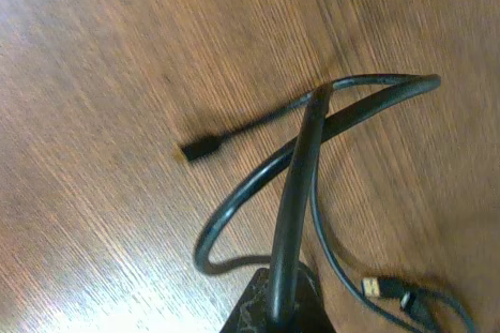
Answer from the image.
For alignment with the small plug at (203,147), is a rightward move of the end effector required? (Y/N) N
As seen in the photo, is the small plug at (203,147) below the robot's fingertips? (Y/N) N
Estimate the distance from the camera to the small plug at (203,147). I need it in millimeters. 214
